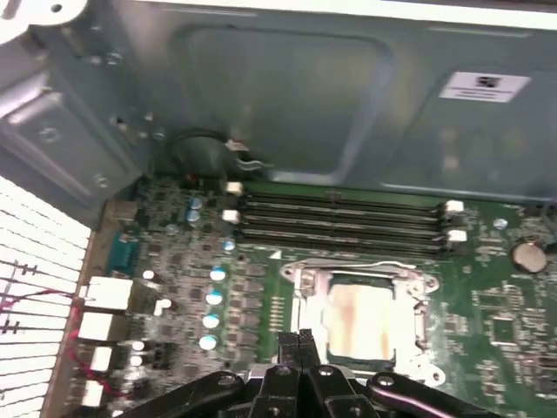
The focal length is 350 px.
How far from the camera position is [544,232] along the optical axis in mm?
239

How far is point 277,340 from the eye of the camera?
8.33 inches

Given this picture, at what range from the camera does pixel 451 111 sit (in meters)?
0.163

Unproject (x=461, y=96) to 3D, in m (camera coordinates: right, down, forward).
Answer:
(0.082, -0.052, 0.152)

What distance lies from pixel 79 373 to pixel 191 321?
2.59 inches

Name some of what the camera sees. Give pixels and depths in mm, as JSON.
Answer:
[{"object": "case walls", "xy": [287, 97], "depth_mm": 167}, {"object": "cpu cover", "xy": [404, 313], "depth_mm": 213}]

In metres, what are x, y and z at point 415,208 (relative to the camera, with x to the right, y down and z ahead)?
(0.097, -0.003, 0.241)

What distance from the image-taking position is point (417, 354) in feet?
0.678

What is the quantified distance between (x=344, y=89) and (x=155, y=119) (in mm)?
102

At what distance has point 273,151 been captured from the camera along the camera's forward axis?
217 millimetres

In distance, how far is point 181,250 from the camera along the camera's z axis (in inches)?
9.14

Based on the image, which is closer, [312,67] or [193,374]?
[312,67]

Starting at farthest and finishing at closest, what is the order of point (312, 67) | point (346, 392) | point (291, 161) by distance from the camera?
point (291, 161) > point (312, 67) > point (346, 392)

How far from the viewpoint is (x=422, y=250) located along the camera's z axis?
0.231 metres

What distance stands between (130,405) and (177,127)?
6.33 inches

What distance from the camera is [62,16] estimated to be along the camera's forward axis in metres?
0.109

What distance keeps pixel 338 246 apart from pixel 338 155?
61 mm

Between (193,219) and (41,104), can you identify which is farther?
(193,219)
